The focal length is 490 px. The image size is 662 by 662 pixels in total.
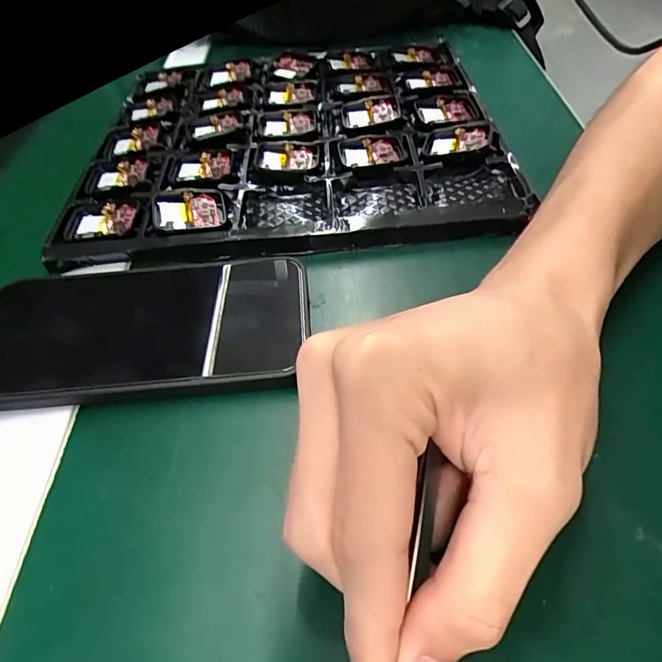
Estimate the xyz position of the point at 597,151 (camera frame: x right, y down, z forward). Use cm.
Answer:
(12.9, -8.7, 23.7)

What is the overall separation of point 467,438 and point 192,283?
17.4 centimetres

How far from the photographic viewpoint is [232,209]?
310mm

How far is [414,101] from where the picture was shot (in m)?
0.366

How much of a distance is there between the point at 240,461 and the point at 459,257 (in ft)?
0.543

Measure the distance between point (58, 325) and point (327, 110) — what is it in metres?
0.255

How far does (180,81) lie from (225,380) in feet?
1.064

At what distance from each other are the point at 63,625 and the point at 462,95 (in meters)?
0.389

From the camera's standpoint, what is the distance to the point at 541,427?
0.442 feet

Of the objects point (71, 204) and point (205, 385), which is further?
point (71, 204)

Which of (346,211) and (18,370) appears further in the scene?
(346,211)

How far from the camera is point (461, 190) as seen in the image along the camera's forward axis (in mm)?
294

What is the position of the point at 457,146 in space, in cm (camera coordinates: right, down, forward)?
(8.3, -12.1, 32.2)

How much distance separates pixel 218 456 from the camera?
20.0 centimetres

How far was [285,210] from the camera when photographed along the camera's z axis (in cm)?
29.9

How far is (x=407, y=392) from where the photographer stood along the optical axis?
127 millimetres

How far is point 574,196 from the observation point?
0.213 metres

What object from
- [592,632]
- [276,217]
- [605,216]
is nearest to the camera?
[592,632]

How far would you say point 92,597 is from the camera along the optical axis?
6.67 inches

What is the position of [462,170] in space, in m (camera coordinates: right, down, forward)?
(0.083, -0.101, 0.307)

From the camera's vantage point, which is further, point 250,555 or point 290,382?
point 290,382

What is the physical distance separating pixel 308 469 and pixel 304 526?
0.051 ft

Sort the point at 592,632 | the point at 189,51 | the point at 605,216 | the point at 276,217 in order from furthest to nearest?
the point at 189,51, the point at 276,217, the point at 605,216, the point at 592,632
